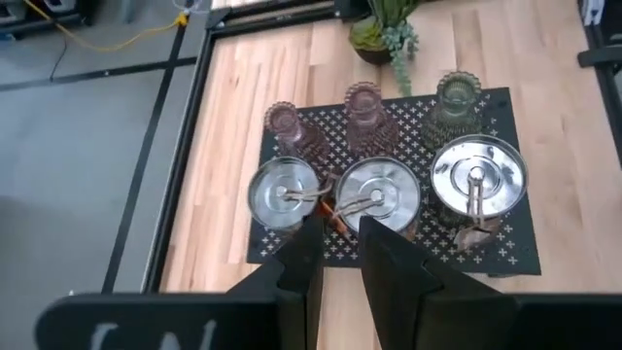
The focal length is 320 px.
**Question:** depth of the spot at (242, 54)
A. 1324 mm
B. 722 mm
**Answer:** B. 722 mm

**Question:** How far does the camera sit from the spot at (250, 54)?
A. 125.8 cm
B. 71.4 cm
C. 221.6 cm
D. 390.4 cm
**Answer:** B. 71.4 cm

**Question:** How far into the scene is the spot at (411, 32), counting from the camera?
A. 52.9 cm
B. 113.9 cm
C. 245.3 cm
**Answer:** A. 52.9 cm

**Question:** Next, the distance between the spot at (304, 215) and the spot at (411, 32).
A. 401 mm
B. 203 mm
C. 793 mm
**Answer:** A. 401 mm

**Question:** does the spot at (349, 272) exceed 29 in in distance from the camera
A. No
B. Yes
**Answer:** A. No

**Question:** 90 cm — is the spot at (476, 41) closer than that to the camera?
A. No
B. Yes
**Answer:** B. Yes

